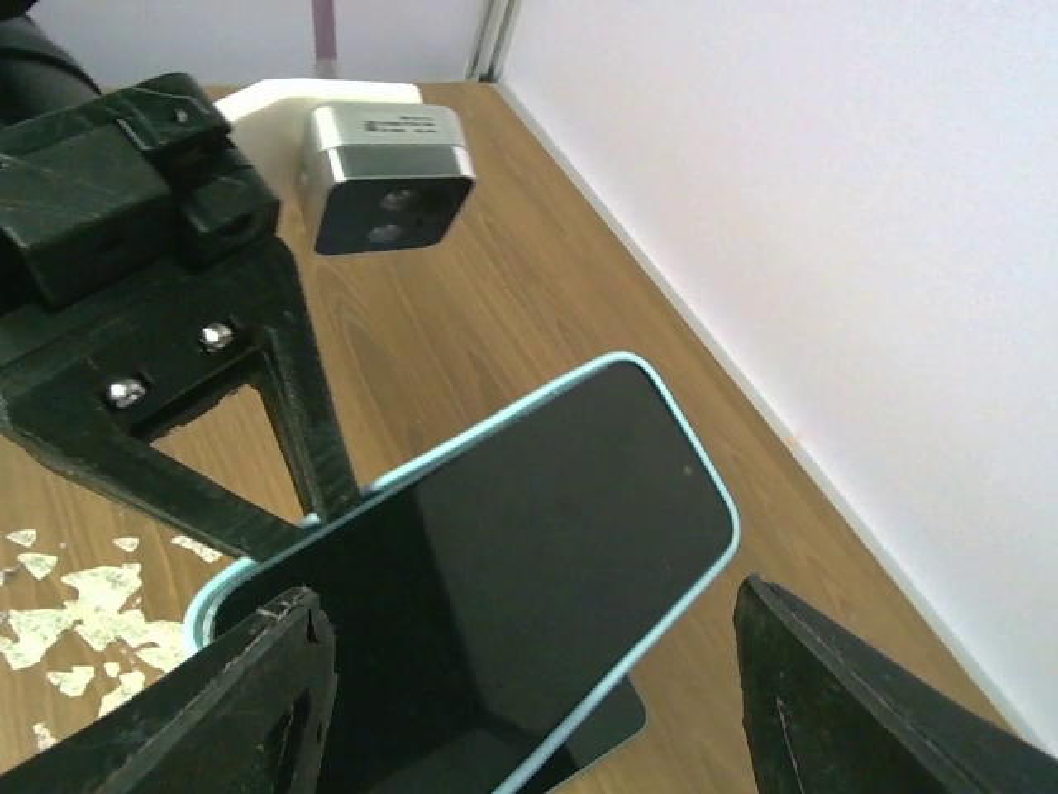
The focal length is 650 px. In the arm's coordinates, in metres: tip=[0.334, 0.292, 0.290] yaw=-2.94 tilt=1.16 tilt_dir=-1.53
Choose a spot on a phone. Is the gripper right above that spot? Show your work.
Phone: pixel (493, 591)
Going straight down, the gripper lands at: (436, 718)
Error right in the picture ≈ 0.011 m
Error up in the picture ≈ 0.028 m
Picture right, in the arm's axes = (cos(yaw), sin(yaw)) = (cos(-2.94), sin(-2.94)) = (-0.980, -0.200)
Picture up, in the arm's axes = (-sin(yaw), cos(yaw)) = (0.200, -0.980)
Move = error right × picture right + error up × picture up = 0.011 × (-0.980, -0.200) + 0.028 × (0.200, -0.980) = (-0.005, -0.030) m
Target = tip + move = (0.334, 0.292) + (-0.005, -0.030) = (0.329, 0.262) m
Length of the move = √((-0.005)² + (-0.030)²) = 0.030 m
Lined up (within 0.02 m)? 0.030 ≥ 0.02, so no
